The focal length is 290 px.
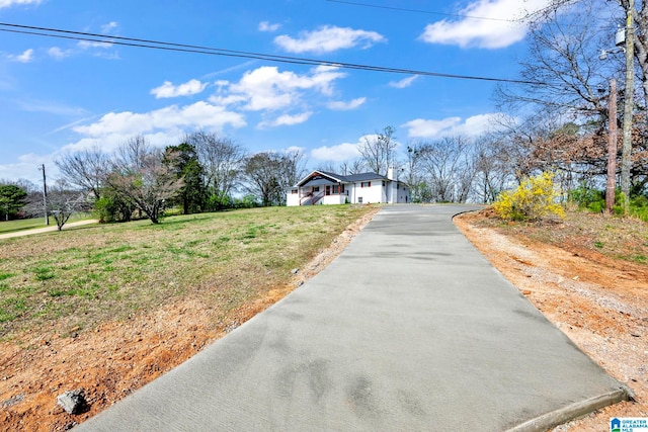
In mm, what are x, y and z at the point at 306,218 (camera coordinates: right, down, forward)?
(-903, 103, 14594)

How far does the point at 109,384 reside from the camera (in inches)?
88.4

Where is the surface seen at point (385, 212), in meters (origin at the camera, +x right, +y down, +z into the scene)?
(3.28, -0.16, 15.34)

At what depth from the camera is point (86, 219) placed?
93.9 ft

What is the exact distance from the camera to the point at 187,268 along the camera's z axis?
5.62 m

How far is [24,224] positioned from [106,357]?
38.1 meters

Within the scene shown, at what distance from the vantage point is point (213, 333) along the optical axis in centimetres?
305

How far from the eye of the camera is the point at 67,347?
2875mm

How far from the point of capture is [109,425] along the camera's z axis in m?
1.76

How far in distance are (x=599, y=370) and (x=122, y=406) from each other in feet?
11.3

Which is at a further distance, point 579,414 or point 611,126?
point 611,126

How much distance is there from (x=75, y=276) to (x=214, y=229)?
6996 mm

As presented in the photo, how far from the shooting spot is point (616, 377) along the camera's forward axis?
2170 mm

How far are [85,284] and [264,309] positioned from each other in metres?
3.46

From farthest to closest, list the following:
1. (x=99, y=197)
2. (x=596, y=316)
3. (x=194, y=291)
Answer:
(x=99, y=197) > (x=194, y=291) > (x=596, y=316)

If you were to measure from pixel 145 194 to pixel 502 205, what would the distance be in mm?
17100

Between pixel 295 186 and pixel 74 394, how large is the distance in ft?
117

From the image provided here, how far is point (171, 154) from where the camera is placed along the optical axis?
3156cm

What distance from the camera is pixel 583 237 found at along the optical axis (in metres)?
7.40

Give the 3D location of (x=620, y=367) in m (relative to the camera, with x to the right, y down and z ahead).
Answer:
(2.39, 1.22, 2.31)

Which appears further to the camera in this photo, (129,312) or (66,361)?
(129,312)

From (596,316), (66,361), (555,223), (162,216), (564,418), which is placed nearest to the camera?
(564,418)
